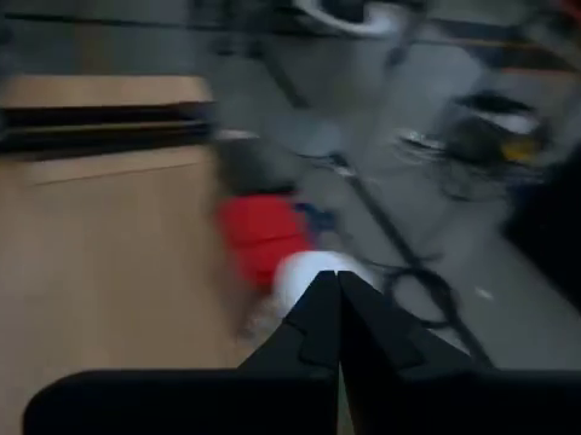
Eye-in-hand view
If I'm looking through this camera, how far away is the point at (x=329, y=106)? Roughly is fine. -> 233 centimeters
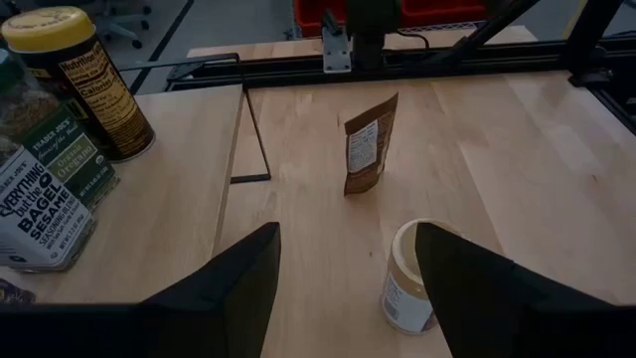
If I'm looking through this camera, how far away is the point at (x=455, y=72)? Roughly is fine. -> 58 centimeters
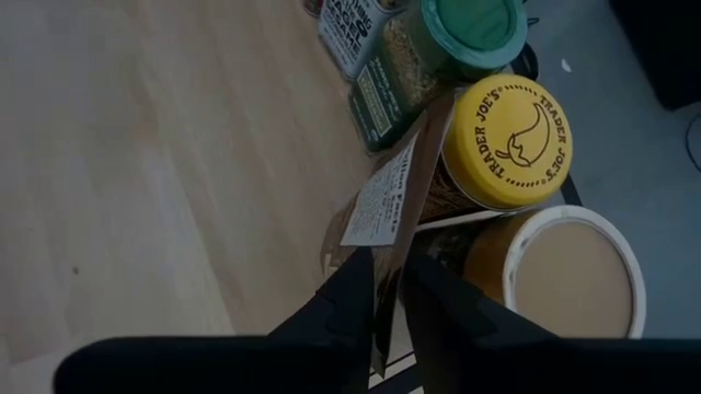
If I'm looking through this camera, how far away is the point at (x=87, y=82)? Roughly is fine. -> 32 centimeters
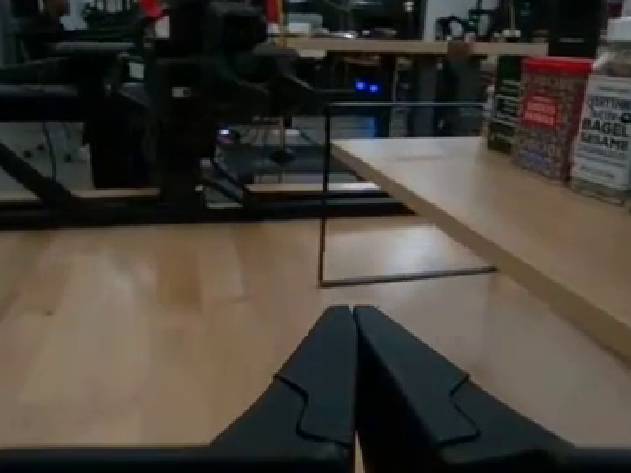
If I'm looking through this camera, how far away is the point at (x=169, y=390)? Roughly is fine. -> 39 centimeters
